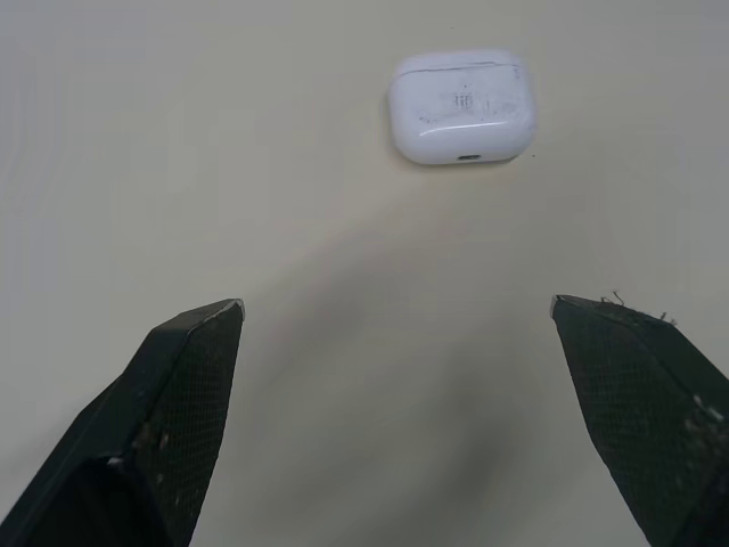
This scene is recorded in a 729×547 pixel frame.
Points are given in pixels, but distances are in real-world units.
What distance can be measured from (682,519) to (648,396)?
0.055ft

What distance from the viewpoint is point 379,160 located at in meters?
0.16

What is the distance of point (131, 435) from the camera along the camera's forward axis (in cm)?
5.7

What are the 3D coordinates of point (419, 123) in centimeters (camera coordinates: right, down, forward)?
(1.7, -4.8, 14.4)

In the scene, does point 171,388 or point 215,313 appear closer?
point 171,388

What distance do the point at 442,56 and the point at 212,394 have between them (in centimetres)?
13.0

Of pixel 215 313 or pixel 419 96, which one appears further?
pixel 419 96

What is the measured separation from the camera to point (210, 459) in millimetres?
75

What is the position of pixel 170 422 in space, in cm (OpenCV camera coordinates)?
(-2.8, 2.1, 6.4)

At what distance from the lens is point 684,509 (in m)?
0.06

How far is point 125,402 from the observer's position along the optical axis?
0.06 meters

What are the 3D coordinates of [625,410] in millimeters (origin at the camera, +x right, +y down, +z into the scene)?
(43, 23, 74)

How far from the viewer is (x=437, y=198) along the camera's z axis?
6.23 inches

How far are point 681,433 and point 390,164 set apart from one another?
12.4cm

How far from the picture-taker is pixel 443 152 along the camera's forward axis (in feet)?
0.48

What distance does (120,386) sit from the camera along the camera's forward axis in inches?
2.49

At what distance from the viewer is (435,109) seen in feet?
0.47

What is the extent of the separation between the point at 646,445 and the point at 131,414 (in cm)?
7.6

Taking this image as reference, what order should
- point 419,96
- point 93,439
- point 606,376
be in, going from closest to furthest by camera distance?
1. point 93,439
2. point 606,376
3. point 419,96

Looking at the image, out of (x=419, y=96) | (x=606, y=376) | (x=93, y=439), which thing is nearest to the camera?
(x=93, y=439)
